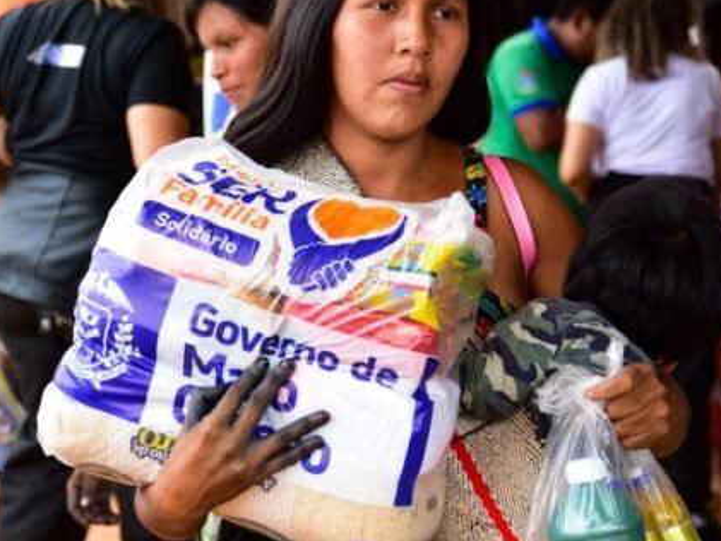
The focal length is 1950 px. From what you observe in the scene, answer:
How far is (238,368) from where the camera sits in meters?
2.02

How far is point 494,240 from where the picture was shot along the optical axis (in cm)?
229

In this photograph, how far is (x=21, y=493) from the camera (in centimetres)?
466

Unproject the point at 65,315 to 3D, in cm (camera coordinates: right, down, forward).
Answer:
(-68, 10, 450)

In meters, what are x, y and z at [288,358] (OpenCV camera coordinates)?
(-0.07, 0.09, 2.00)

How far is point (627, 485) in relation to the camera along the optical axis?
83.4 inches

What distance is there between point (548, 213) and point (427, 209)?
0.38m

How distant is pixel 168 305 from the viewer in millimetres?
2015

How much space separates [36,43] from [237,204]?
2.55 m

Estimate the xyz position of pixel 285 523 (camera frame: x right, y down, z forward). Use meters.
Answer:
(-0.08, 0.26, 2.04)

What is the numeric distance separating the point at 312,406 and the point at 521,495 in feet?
0.93

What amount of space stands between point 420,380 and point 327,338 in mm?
103

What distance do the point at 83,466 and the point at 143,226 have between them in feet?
0.90

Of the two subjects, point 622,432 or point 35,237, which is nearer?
point 622,432

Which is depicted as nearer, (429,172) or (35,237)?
(429,172)

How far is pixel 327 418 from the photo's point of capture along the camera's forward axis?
78.3 inches

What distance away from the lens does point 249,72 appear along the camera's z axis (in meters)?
3.76

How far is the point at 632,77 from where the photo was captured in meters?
6.26

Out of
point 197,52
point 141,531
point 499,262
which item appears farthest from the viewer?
point 197,52

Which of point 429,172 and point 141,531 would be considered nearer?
point 429,172

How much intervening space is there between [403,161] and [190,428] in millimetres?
472

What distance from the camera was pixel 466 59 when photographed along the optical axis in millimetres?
2354

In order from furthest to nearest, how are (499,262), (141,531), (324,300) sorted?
1. (141,531)
2. (499,262)
3. (324,300)
